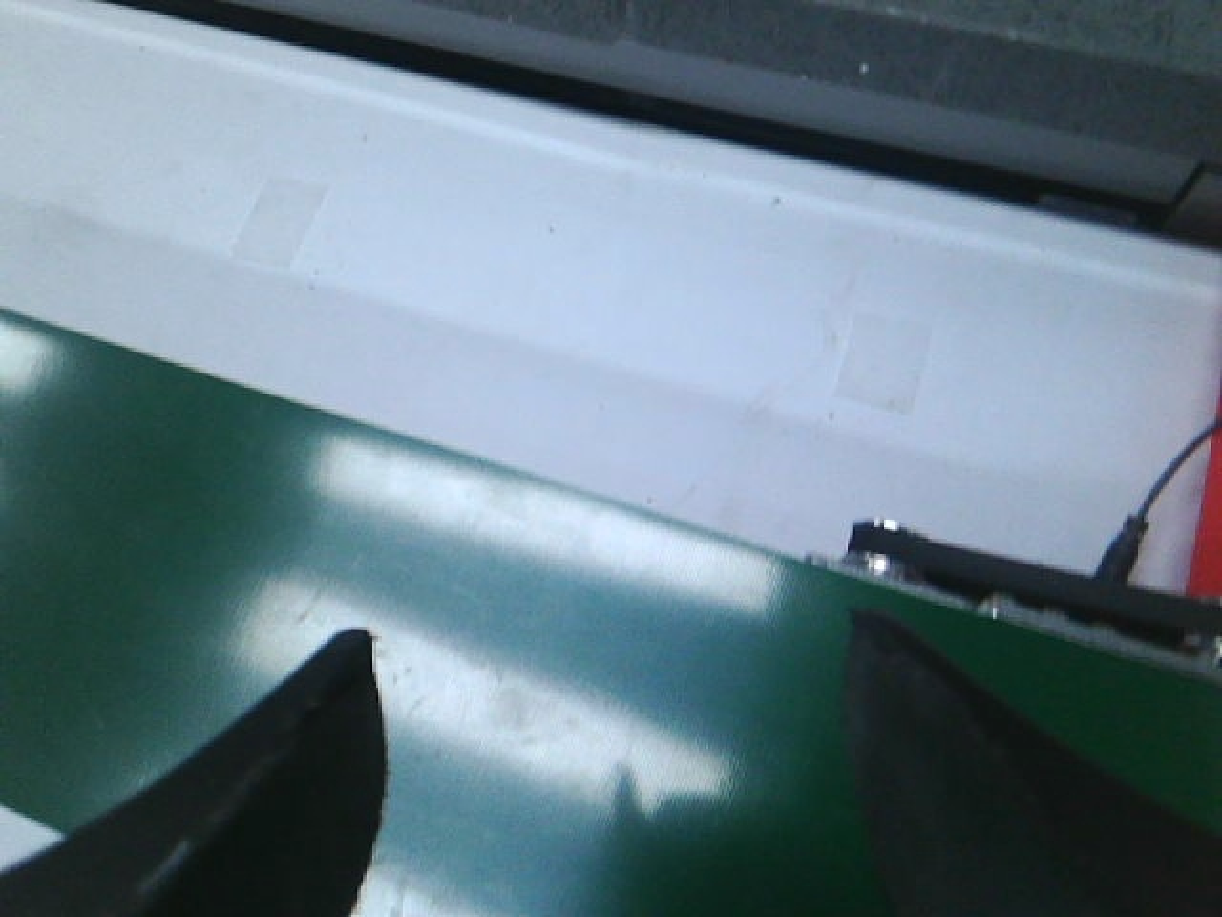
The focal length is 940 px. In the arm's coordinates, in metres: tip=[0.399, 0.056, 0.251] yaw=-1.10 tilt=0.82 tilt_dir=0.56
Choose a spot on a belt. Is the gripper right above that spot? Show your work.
Belt: at (287, 518)
Where the gripper would land: (682, 803)
Error right in the image: about -0.120 m
Error up in the image: about 0.086 m
Image right, in the arm's axes = (cos(yaw), sin(yaw)) = (cos(-1.10), sin(-1.10)) = (0.454, -0.891)
Image up, in the arm's axes = (-sin(yaw), cos(yaw)) = (0.891, 0.454)
Move = error right * image right + error up * image up = -0.120 * (0.454, -0.891) + 0.086 * (0.891, 0.454) = (0.022, 0.146) m
New position = tip + move = (0.399, 0.056) + (0.022, 0.146) = (0.421, 0.202) m
Distance to move = sqrt(0.022^2 + 0.146^2) = 0.148 m
Lined up (within 0.02 m)? 0.148 >= 0.02, so no
